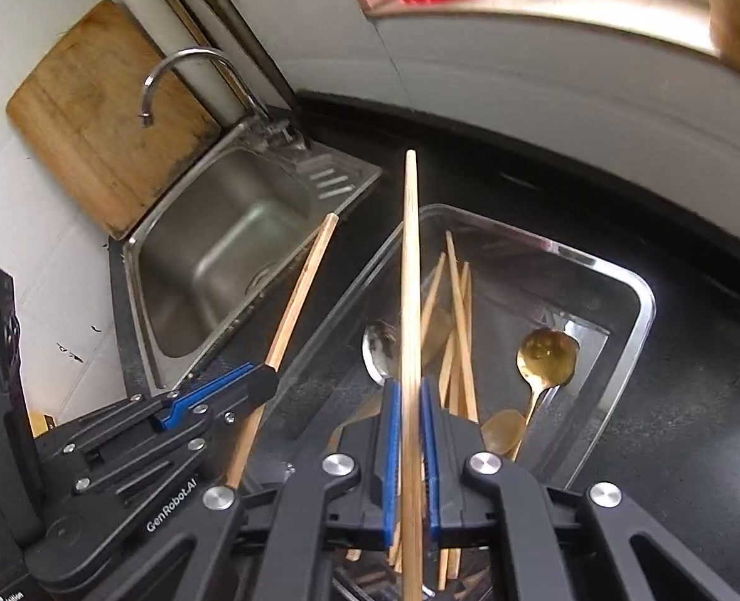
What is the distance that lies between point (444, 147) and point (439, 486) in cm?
39.7

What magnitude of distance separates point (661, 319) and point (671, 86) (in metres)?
0.17

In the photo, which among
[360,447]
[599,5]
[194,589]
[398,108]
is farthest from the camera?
[398,108]

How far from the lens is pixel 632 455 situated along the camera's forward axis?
0.626 feet

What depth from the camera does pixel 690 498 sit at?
0.15 m

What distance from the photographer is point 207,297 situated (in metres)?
0.76

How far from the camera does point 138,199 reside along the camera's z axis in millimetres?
728

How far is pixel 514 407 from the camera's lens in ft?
0.80

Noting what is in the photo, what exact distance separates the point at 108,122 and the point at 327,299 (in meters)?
0.70

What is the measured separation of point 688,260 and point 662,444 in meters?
0.15

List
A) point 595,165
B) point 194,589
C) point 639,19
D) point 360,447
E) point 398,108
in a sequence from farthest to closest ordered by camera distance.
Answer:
point 398,108
point 595,165
point 639,19
point 360,447
point 194,589

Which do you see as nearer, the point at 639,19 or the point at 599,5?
the point at 639,19

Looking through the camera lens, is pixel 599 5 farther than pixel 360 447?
Yes

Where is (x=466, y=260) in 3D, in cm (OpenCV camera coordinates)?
(8.0, -3.3, 31.3)

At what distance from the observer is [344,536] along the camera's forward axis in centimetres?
6.3

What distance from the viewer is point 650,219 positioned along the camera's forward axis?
23.4cm

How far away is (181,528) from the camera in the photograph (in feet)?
0.18

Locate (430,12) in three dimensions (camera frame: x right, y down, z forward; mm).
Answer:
(44, -245, 258)

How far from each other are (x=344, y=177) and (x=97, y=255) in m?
0.82

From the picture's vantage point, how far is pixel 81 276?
2.773 feet

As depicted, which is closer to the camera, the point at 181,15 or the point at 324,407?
the point at 324,407

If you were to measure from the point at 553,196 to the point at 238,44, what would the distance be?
0.59 metres

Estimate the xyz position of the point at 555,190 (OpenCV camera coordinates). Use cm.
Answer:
(16.6, -10.1, 31.0)
